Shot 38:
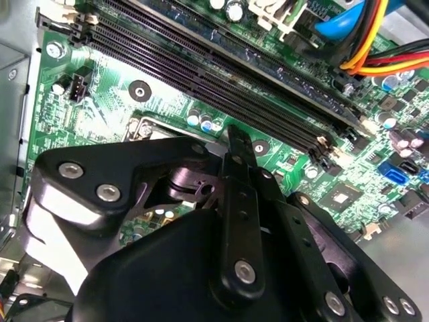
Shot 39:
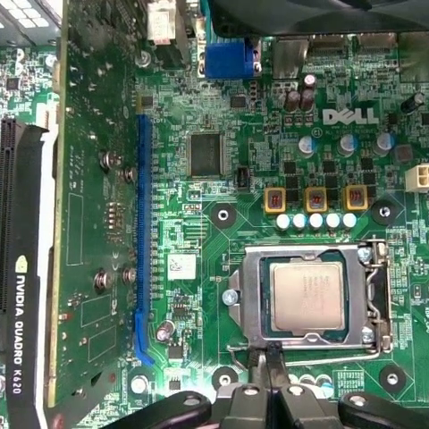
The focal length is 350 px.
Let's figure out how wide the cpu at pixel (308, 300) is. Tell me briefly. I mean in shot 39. I'd estimate 3.2cm.
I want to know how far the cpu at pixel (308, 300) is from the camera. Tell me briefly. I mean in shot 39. Close to 15.7cm.
